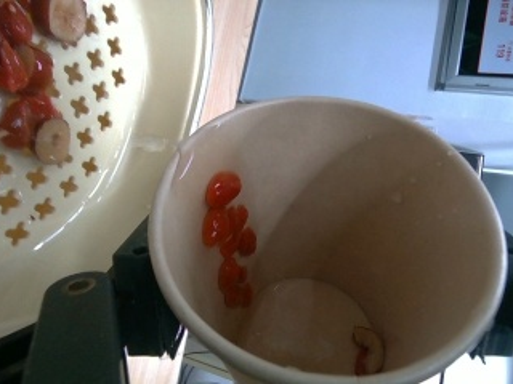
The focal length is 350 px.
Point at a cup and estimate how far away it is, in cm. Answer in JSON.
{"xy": [377, 260], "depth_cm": 11.6}
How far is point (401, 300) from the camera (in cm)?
9.9
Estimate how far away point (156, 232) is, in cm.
6.7
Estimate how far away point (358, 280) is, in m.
0.132
